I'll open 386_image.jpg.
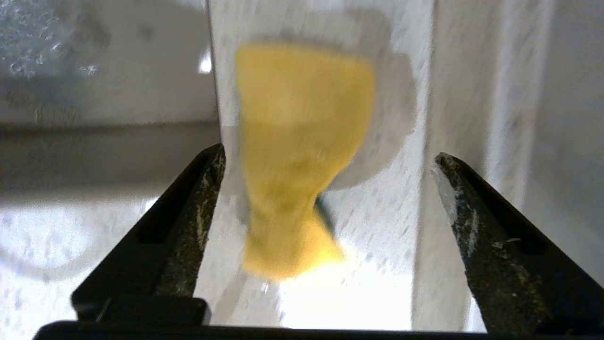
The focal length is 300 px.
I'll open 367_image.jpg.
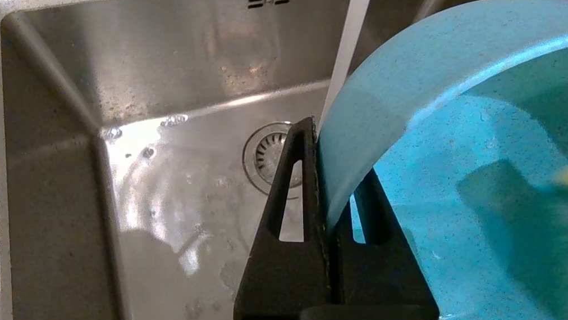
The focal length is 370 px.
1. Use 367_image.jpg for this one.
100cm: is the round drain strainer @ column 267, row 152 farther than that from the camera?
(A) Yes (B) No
B
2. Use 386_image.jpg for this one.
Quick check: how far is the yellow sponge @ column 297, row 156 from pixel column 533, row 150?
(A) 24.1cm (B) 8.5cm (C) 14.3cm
B
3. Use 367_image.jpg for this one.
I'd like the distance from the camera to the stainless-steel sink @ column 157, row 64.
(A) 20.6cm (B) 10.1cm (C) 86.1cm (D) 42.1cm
D
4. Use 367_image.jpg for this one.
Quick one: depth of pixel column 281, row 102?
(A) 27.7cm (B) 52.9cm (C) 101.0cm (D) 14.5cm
B
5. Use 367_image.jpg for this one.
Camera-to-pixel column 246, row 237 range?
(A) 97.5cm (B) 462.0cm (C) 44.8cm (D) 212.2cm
C
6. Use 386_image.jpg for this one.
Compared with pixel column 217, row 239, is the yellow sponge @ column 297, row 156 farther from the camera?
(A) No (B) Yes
A
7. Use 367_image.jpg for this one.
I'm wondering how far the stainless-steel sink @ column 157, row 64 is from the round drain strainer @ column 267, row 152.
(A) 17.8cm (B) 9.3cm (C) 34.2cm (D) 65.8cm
A
